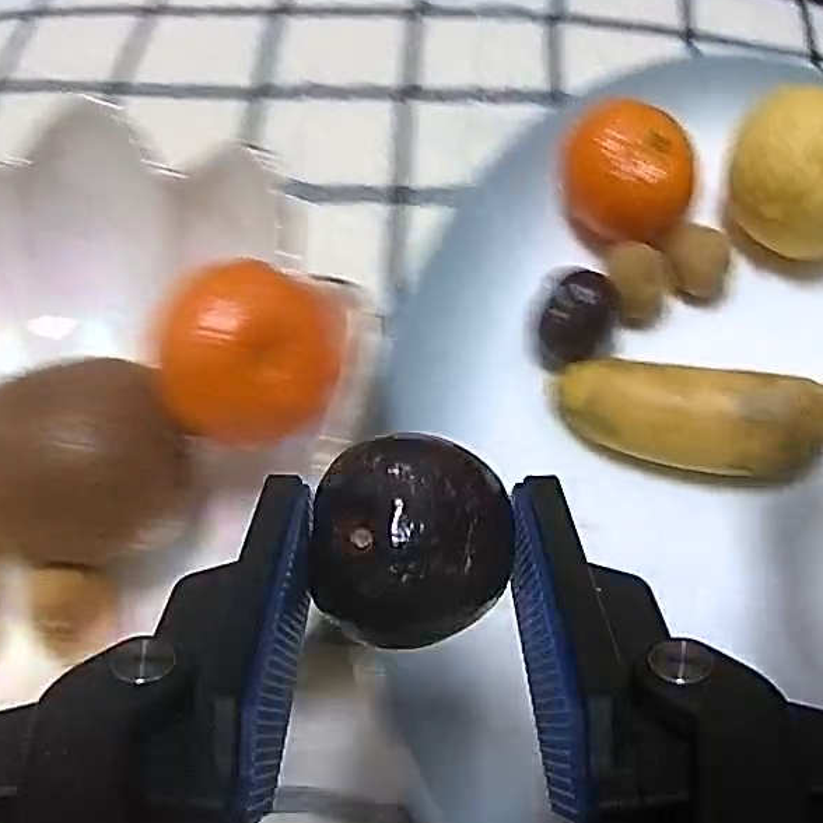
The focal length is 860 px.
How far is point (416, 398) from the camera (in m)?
0.24
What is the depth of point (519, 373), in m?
0.26
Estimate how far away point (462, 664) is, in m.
0.20
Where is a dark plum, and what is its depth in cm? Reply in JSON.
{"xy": [408, 517], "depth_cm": 10.9}
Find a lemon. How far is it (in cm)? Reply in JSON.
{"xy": [797, 150], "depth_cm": 25.0}
